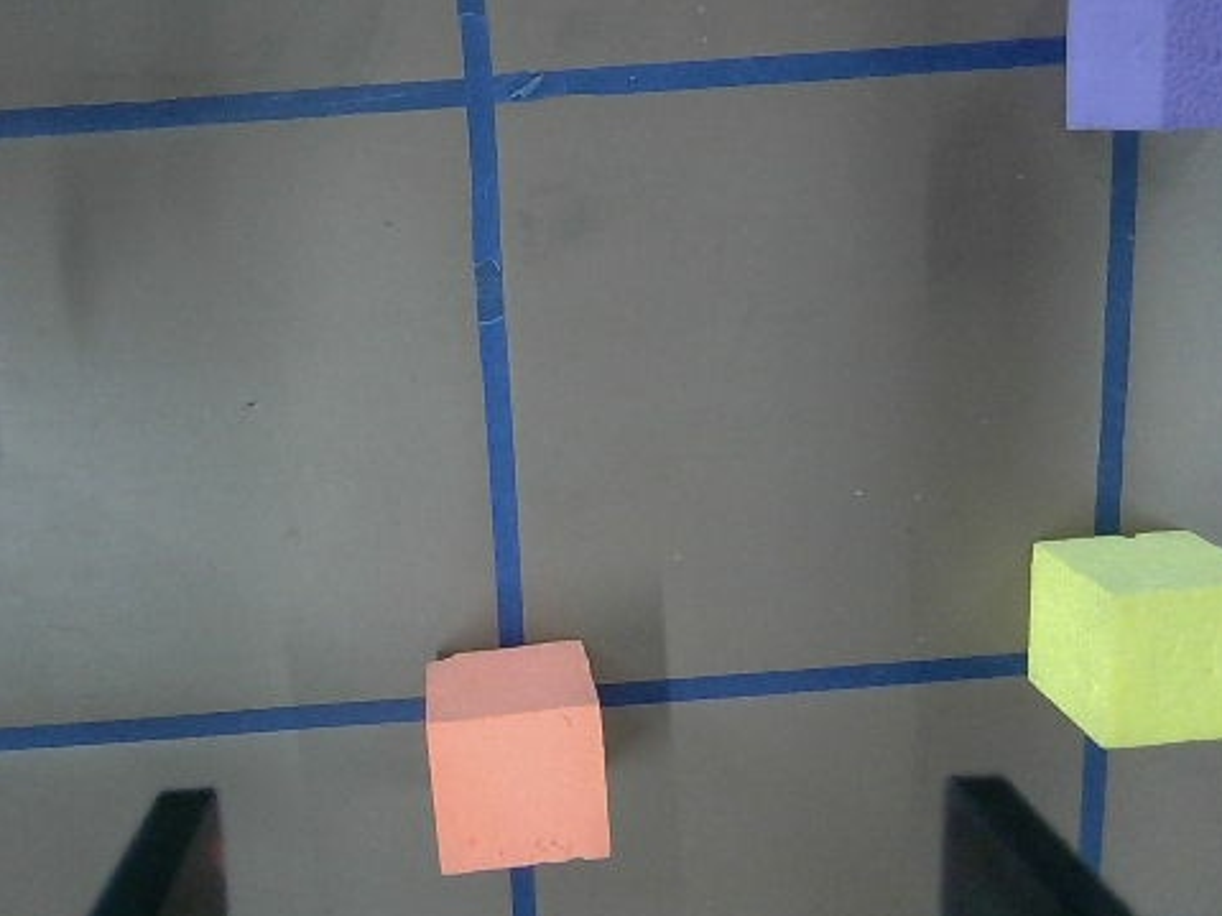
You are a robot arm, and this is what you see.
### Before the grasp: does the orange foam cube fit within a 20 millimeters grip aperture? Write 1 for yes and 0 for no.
0

